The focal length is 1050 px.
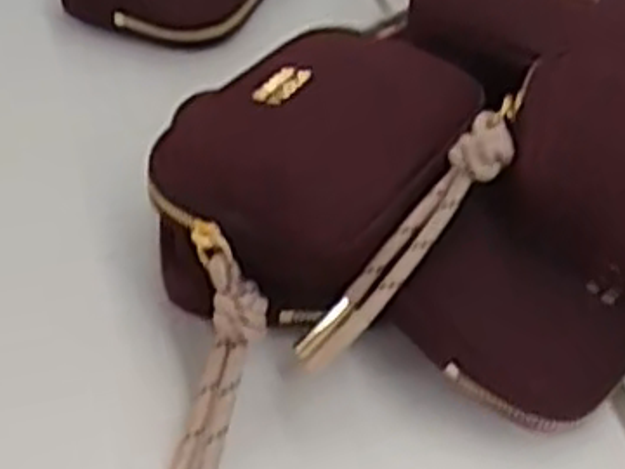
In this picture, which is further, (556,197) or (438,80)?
(438,80)

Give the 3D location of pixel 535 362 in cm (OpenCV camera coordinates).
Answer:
(7.0, 4.0, 32.5)

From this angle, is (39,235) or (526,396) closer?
(526,396)

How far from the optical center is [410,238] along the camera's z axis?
0.329 meters

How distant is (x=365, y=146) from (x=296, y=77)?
3.9cm

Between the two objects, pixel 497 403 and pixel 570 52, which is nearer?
pixel 497 403

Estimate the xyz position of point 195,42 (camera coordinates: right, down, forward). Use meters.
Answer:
(-0.051, -0.084, 0.469)

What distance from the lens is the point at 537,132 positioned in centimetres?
33.8

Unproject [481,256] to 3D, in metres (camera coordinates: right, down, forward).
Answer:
(0.053, 0.007, 0.329)

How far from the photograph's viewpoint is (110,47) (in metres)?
0.471

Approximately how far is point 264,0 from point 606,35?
17.1 cm

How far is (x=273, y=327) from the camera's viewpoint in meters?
0.350

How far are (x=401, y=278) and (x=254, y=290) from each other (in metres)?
0.047

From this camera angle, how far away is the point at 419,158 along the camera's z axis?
344mm

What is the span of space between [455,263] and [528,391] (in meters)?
0.046

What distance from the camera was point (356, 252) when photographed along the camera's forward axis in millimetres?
329

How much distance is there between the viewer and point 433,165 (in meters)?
0.340

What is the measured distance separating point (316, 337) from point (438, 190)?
6.1cm

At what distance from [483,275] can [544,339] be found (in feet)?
0.093

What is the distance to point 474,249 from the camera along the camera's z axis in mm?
329

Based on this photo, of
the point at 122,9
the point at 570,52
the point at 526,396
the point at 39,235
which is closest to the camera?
the point at 526,396

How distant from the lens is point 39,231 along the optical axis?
634 mm

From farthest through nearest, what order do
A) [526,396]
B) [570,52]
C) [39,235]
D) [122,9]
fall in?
[39,235]
[122,9]
[570,52]
[526,396]
